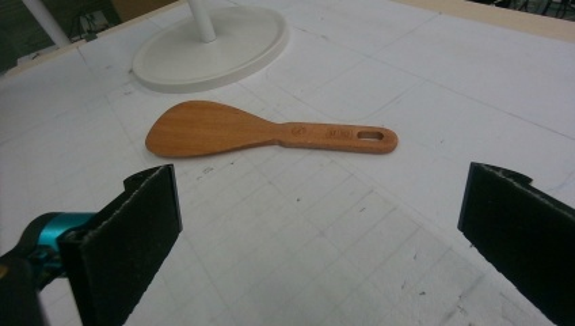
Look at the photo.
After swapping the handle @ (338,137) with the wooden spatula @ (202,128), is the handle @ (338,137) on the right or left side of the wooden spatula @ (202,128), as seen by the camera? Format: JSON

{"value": "left"}

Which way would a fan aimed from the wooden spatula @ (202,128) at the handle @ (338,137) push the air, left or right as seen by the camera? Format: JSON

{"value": "right"}

